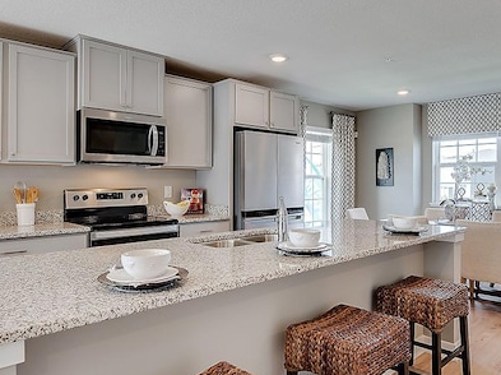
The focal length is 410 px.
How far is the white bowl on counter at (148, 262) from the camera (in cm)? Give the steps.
Endpoints: (121, 263), (170, 259)
Physical size ≈ 14.7 cm
Size in pixels = √((170 − 121)² + (263 − 259)²) = 49 px
Distance from the camera = focal length × physical size ÷ size in pixels = 410 × 14.7 ÷ 49 = 123.0 cm
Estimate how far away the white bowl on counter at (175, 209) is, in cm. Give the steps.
Endpoints: (163, 205), (190, 204)
Physical size ≈ 27.5 cm
Size in pixels = √((190 − 163)² + (205 − 204)²) = 27 px
Distance from the camera = focal length × physical size ÷ size in pixels = 410 × 27.5 ÷ 27 = 417.6 cm
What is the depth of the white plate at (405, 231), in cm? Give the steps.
Endpoints: (382, 228), (428, 230)
Physical size ≈ 27.2 cm
Size in pixels = √((428 − 382)² + (230 − 228)²) = 46 px
Distance from the camera = focal length × physical size ÷ size in pixels = 410 × 27.2 ÷ 46 = 242.4 cm
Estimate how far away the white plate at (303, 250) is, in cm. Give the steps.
Endpoints: (275, 247), (331, 249)
Physical size ≈ 23.8 cm
Size in pixels = √((331 − 275)² + (249 − 247)²) = 56 px
Distance from the camera = focal length × physical size ÷ size in pixels = 410 × 23.8 ÷ 56 = 174.2 cm
